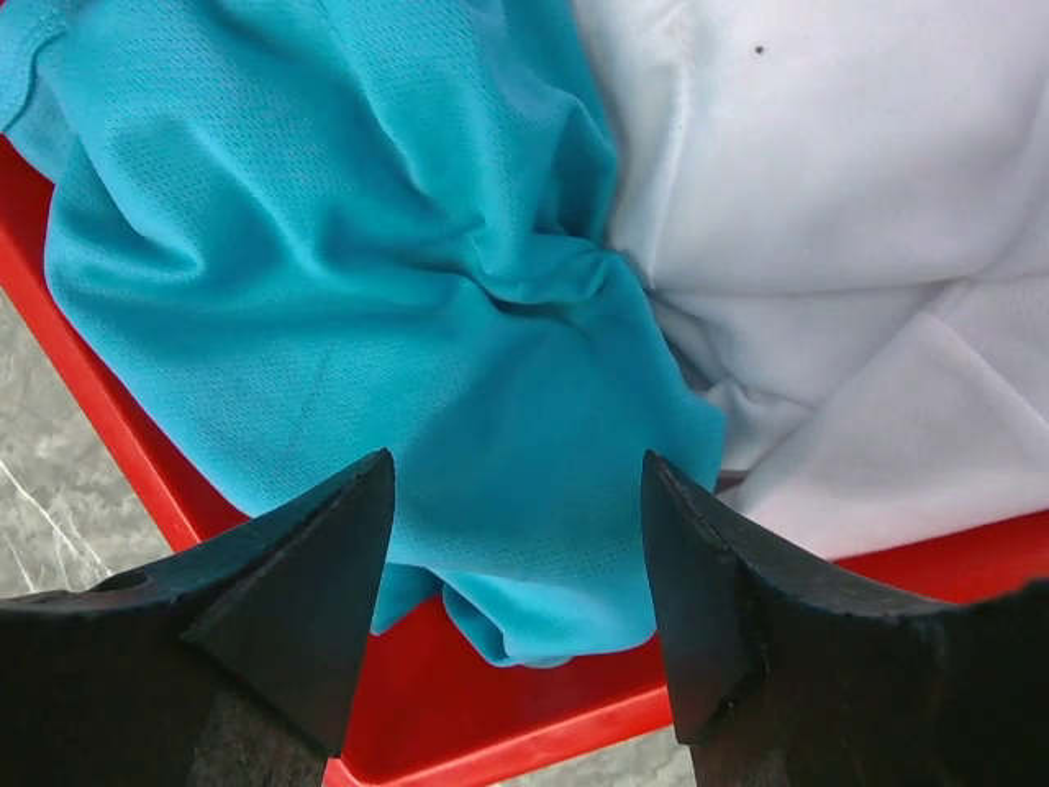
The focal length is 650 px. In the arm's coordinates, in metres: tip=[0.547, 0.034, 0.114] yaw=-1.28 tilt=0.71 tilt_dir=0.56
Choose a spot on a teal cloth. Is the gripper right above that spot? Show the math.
Teal cloth: pixel (330, 212)
Where the gripper would land: (530, 452)
Offset right in the picture ≈ -0.045 m
Offset up in the picture ≈ 0.059 m
Picture right, in the arm's axes = (cos(yaw), sin(yaw)) = (cos(-1.28), sin(-1.28)) = (0.287, -0.958)
Picture up, in the arm's axes = (-sin(yaw), cos(yaw)) = (0.958, 0.287)
Move = offset right · picture right + offset up · picture up = -0.045 · (0.287, -0.958) + 0.059 · (0.958, 0.287) = (0.044, 0.060) m
Target = tip + move = (0.547, 0.034) + (0.044, 0.060) = (0.591, 0.094) m
Length of the move = √(0.044² + 0.060²) = 0.074 m
Lined up (within 0.02 m)? 0.074 ≥ 0.02, so no
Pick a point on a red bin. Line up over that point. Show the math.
Red bin: pixel (443, 717)
Where the gripper would land: (530, 452)
Offset right in the picture ≈ -0.034 m
Offset up in the picture ≈ -0.095 m
Picture right, in the arm's axes = (cos(yaw), sin(yaw)) = (cos(-1.28), sin(-1.28)) = (0.287, -0.958)
Picture up, in the arm's axes = (-sin(yaw), cos(yaw)) = (0.958, 0.287)
Move = offset right · picture right + offset up · picture up = -0.034 · (0.287, -0.958) + (-0.095) · (0.958, 0.287) = (-0.101, 0.005) m
Target = tip + move = (0.547, 0.034) + (-0.101, 0.005) = (0.446, 0.039) m
Length of the move = √((-0.101)² + 0.005²) = 0.101 m
Lined up before the move (within 0.02 m)? 0.101 ≥ 0.02, so no
